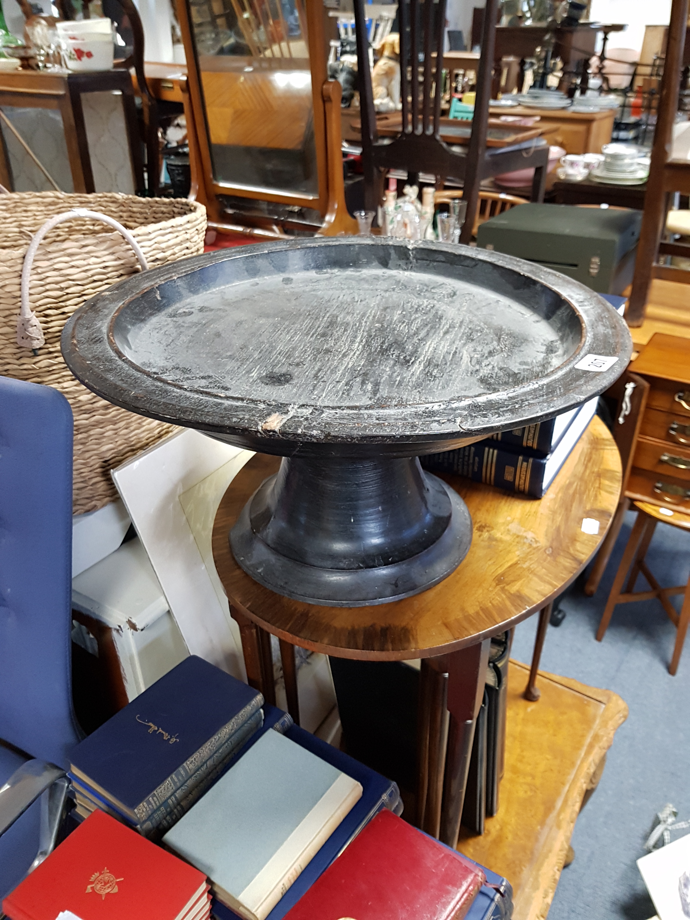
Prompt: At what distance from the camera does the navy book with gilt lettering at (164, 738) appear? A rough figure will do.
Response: 0.93 m from the camera.

